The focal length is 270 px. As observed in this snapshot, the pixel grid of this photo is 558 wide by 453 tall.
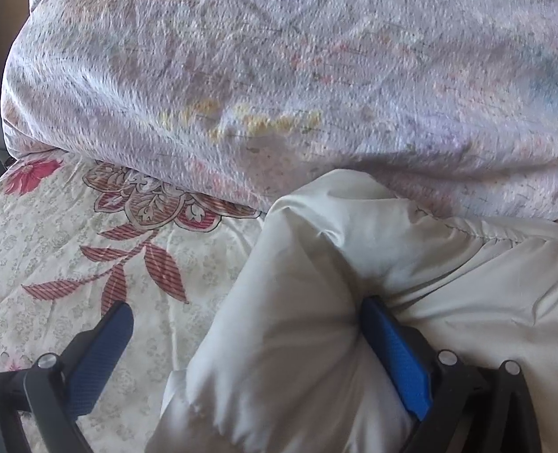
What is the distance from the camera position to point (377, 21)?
0.342 ft

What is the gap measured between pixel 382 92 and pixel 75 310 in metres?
0.195

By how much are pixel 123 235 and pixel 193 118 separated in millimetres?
81

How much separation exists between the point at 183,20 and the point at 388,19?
0.113 meters

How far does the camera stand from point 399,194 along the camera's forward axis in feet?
0.444

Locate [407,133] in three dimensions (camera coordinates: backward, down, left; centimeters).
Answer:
(-11.4, -4.3, -6.1)

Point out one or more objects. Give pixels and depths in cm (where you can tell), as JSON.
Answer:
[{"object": "lilac floral duvet", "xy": [293, 61], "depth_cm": 12.0}, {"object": "bedspread", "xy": [39, 257], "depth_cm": 12.5}, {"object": "pale padded jacket", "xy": [293, 373]}]

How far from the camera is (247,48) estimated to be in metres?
0.120

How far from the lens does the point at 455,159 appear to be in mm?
111

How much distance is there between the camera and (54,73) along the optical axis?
0.412 feet

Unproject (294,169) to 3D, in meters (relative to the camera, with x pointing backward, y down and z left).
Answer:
(-0.131, -0.027, -0.008)

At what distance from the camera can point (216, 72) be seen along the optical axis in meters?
0.122

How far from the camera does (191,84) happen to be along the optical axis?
0.123 m

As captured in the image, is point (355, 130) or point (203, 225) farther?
point (203, 225)

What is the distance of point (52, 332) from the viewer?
101 millimetres

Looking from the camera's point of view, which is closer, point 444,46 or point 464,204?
point 444,46

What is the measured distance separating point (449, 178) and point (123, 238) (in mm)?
186
